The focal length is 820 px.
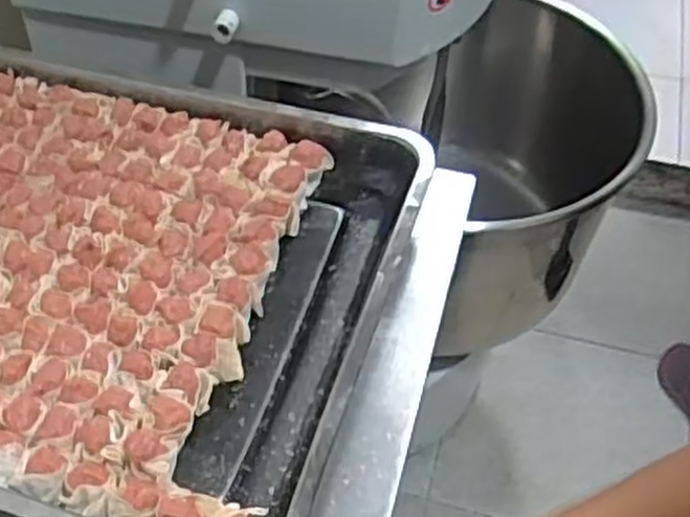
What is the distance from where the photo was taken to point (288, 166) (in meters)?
0.65

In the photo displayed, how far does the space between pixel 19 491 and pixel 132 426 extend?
3.21 inches

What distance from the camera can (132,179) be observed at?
2.112 feet

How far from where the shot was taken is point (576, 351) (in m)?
1.57

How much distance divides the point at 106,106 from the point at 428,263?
0.994ft

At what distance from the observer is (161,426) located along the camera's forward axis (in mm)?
498

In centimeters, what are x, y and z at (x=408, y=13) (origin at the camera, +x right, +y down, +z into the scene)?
(5.6, -23.5, 84.8)

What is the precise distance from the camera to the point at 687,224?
1775 mm

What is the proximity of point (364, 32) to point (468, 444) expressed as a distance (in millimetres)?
816

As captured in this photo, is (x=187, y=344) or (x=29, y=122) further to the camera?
(x=29, y=122)

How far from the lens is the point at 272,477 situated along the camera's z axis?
0.52 m

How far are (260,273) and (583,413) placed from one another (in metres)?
1.08

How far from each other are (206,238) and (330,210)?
0.359 ft

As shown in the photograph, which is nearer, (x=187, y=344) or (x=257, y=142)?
(x=187, y=344)

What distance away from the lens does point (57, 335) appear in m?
0.54

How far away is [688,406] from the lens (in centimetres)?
153.0

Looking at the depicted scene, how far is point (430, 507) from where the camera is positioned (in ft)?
4.43

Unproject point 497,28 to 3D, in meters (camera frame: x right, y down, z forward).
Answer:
(0.238, -0.366, 1.440)

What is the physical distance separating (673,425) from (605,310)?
0.24 meters

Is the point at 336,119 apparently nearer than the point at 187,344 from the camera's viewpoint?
No

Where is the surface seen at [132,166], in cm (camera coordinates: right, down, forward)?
(-17.2, -7.3, 65.3)
